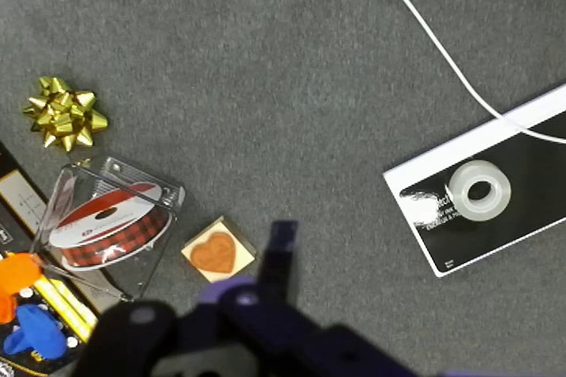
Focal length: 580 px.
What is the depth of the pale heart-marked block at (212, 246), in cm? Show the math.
True size ≈ 5.3 cm
Endpoints: (201, 231), (235, 274)
Size in pixels = √((235 - 201)² + (274 - 231)²) = 55 px
Distance from the camera = focal length · true size / size in pixels = 580 · 5.3 / 55 = 55.9 cm
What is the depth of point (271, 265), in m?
0.131
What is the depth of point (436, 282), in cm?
59.2
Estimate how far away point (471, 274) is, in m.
0.589
